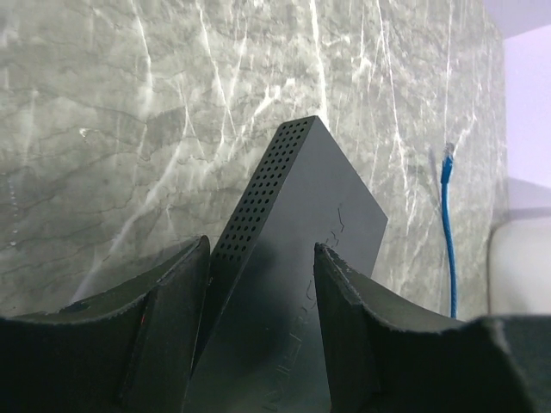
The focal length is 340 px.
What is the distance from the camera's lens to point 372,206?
0.211 metres

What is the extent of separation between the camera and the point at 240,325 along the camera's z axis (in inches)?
5.42

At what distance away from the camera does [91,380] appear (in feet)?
0.195

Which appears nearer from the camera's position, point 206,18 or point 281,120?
point 206,18

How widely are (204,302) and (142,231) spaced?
0.038 meters

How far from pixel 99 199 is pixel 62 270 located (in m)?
0.027

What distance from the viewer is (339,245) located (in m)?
0.185

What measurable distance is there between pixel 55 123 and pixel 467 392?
5.17 inches

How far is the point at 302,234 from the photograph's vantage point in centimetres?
16.5

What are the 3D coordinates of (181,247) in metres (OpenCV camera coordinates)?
(-0.040, 0.017, 0.146)

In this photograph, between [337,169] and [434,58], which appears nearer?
[337,169]

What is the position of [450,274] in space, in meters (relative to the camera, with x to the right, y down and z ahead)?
(0.213, 0.080, 0.405)

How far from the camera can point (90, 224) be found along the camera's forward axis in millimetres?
120

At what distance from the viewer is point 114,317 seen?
0.065 meters

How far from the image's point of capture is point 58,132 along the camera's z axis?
0.371ft

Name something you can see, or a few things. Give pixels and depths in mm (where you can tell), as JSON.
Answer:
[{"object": "switch", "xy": [302, 232], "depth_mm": 165}, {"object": "blue cable", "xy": [448, 232]}]

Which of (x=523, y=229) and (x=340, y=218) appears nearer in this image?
(x=340, y=218)

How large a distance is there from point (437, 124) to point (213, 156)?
1.034 ft
